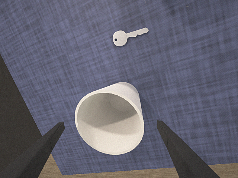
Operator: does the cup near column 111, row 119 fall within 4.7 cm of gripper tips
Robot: no
